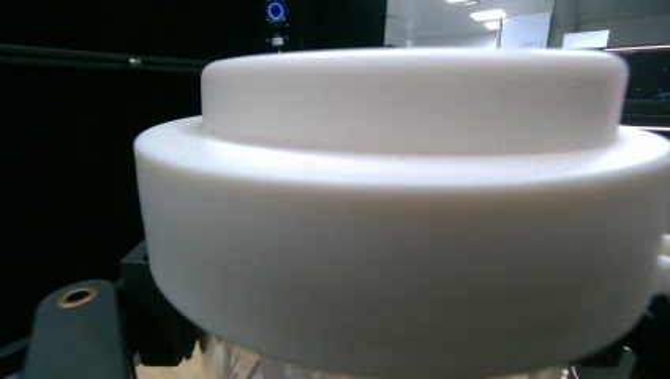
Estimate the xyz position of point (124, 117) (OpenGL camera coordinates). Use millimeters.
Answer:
(-574, 195, -932)

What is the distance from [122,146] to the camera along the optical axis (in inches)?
36.80

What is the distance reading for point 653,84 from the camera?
1.408 m

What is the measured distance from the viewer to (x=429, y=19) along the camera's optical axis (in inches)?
134.26

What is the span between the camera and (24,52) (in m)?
0.753

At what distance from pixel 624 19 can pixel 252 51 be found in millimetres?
3652

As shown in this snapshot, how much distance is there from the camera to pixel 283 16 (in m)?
1.294

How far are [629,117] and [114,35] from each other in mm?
1926

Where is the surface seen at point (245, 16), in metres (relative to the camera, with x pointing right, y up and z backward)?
(-0.313, 0.612, -1.210)

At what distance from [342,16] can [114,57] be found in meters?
0.804

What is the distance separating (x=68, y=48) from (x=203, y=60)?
0.363m

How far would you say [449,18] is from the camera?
133.45 inches

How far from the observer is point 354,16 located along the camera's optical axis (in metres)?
1.300

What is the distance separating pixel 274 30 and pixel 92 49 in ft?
2.097

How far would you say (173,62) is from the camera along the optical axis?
100.9cm

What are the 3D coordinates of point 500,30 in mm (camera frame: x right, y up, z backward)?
(1635, 1564, -3364)

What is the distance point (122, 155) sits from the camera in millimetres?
937
